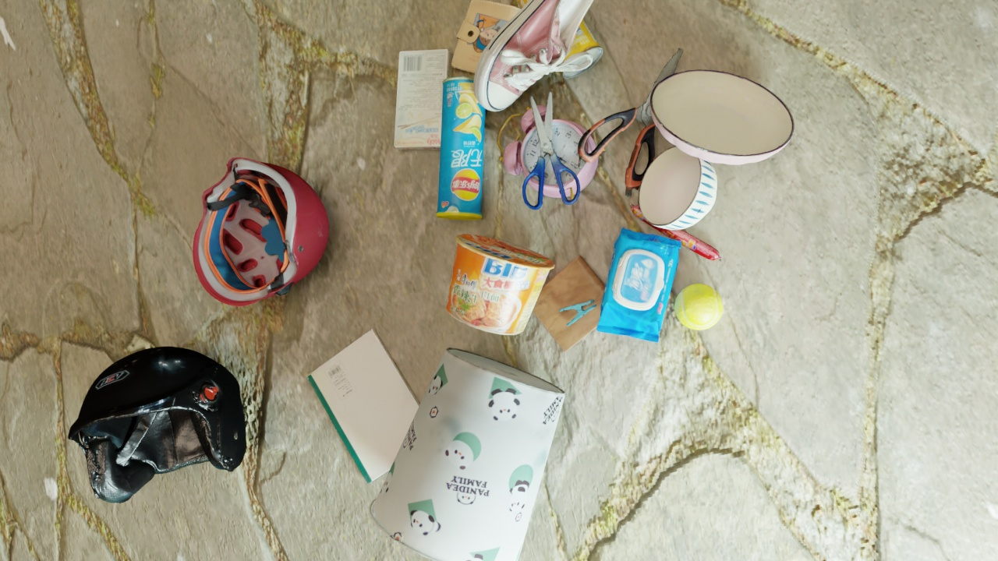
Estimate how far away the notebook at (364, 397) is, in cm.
117.2
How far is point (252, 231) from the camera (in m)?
1.089
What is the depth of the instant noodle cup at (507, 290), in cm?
105.0
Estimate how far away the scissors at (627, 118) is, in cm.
102.4
